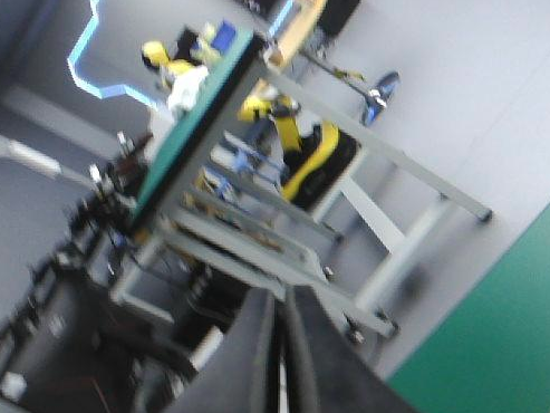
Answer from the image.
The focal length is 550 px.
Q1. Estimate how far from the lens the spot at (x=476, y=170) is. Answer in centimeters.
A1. approximately 205.8 cm

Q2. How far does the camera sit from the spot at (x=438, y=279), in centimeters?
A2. approximately 190.8 cm

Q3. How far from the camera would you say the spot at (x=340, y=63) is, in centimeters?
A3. approximately 446.0 cm

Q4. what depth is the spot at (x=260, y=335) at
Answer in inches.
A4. approximately 3.7 in

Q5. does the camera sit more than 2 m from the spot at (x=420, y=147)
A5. yes

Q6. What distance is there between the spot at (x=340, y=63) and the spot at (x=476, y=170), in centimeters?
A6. approximately 262.5 cm

